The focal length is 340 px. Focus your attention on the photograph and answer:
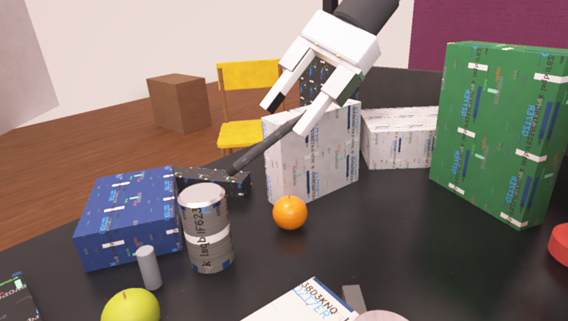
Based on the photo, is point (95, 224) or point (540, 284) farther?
point (95, 224)

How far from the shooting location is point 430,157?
76.9cm

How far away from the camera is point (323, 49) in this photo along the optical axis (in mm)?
402

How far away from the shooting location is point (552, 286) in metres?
0.450

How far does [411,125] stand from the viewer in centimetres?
77.4

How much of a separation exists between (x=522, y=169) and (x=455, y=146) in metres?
0.132

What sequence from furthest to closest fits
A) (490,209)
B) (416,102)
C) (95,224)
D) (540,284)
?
(416,102)
(490,209)
(95,224)
(540,284)

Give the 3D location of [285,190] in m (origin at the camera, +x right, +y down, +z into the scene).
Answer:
(0.003, 0.055, 0.625)

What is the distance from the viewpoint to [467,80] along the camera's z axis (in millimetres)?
594

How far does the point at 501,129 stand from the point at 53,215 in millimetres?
2518

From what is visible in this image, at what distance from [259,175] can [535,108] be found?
525 millimetres

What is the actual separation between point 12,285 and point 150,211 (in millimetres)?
201

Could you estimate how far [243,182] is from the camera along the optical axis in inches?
27.24

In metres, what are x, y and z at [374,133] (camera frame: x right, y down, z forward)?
(0.197, -0.059, 0.750)

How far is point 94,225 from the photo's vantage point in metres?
0.522

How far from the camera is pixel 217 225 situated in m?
0.476

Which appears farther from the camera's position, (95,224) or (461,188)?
(461,188)
